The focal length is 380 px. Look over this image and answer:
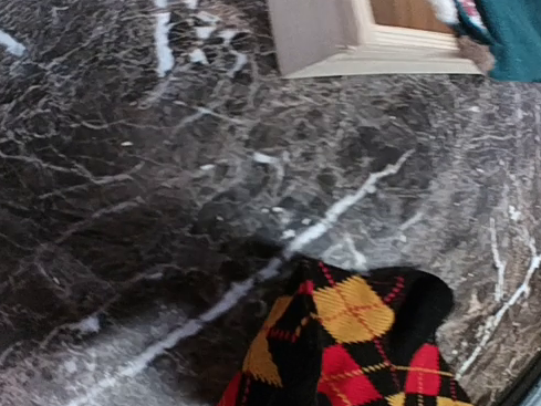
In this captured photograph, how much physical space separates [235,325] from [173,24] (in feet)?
0.404

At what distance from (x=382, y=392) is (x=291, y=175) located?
117 millimetres

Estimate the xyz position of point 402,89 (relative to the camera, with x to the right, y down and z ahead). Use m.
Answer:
(0.069, -0.061, 0.187)

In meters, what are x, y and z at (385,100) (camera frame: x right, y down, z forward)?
(0.058, -0.052, 0.182)

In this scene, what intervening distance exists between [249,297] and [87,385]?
0.076 m

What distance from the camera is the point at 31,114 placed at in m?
0.112

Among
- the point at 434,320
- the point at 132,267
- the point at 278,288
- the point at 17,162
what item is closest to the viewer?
the point at 17,162

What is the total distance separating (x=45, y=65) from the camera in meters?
0.113

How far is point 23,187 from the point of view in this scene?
0.371 feet

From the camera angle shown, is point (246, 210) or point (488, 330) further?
point (488, 330)

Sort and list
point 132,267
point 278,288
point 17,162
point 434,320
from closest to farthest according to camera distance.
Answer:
1. point 17,162
2. point 132,267
3. point 278,288
4. point 434,320

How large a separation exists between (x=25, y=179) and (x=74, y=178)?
18 mm

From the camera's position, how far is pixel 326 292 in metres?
0.163

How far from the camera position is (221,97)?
144 millimetres

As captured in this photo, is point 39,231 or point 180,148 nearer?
point 39,231

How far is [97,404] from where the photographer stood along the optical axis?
0.127 meters

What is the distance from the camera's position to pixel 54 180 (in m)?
0.118

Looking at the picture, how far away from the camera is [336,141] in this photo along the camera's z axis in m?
0.169

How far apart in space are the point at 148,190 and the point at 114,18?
6.6 centimetres

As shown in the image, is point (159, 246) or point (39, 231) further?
point (159, 246)

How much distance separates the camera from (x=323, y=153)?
167 mm

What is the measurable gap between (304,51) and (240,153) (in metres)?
0.047

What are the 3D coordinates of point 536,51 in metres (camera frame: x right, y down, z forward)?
(0.132, -0.077, 0.148)
